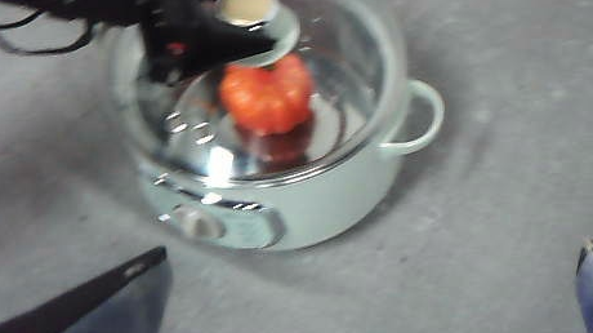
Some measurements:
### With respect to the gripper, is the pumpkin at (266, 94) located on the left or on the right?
left

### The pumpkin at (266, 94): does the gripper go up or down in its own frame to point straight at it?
down

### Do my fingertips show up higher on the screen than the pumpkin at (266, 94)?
no

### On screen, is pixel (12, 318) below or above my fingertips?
below

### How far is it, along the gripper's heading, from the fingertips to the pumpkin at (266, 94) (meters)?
approx. 0.362 meters

